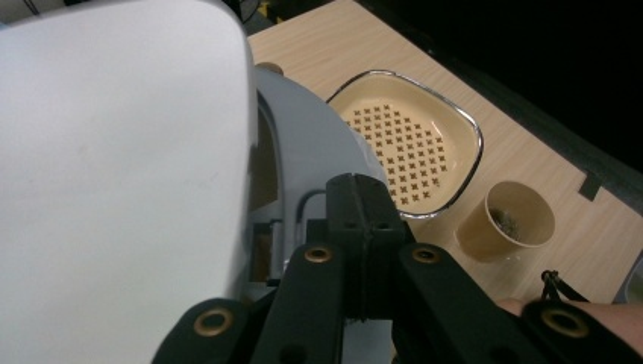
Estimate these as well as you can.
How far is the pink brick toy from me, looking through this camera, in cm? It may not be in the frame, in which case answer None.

None

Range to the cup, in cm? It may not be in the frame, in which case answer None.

About 37.0 cm

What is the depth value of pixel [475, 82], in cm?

About 140.6 cm

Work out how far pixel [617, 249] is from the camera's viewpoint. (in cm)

About 40.7 cm

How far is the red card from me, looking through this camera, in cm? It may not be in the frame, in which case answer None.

None

